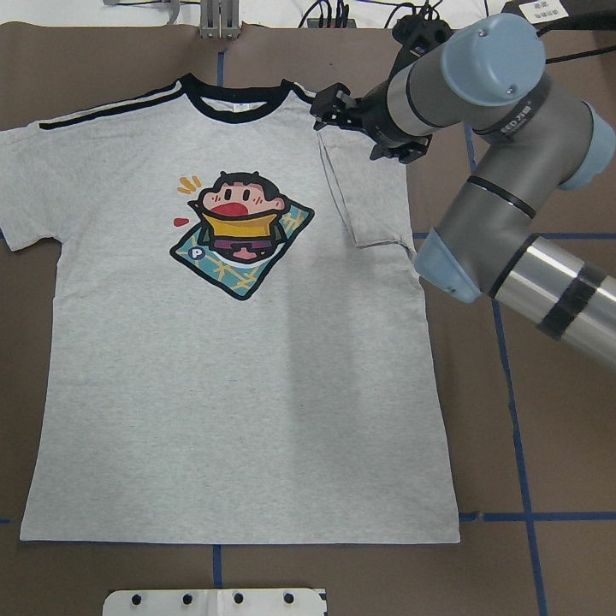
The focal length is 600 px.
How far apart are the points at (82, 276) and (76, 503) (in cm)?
31.3
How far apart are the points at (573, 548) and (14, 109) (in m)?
1.028
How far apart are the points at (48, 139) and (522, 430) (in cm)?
81.7
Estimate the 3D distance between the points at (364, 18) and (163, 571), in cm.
106.6
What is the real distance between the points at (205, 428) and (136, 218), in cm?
33.3
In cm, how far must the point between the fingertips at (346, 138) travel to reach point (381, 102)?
16.4
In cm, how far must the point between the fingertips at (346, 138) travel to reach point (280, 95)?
20.9
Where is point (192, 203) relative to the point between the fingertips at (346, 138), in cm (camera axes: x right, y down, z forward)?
-21.8, 7.5, 8.7
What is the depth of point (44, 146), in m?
0.942
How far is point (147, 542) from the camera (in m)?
0.743
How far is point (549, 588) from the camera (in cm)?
73.4
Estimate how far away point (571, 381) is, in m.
0.824
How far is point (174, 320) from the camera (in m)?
0.850
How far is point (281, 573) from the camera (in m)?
0.735
